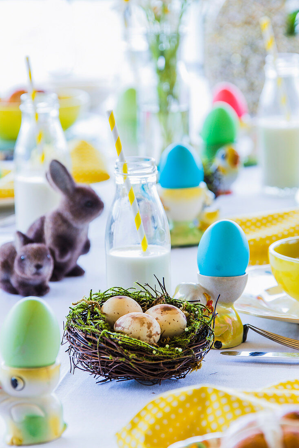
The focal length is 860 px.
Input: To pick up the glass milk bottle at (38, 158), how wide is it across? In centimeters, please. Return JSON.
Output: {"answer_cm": 6.6}
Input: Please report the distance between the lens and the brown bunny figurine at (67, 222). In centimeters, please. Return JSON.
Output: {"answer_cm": 86.4}
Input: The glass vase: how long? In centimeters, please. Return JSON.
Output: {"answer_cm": 18.4}
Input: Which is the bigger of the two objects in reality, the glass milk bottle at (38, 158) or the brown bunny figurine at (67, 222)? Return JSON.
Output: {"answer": "glass milk bottle"}
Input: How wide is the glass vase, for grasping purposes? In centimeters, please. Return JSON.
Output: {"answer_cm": 6.8}
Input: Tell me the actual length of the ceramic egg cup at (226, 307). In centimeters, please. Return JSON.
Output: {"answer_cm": 6.0}
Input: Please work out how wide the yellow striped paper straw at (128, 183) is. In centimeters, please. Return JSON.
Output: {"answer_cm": 0.5}
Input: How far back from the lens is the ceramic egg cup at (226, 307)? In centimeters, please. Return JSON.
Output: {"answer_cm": 72.2}
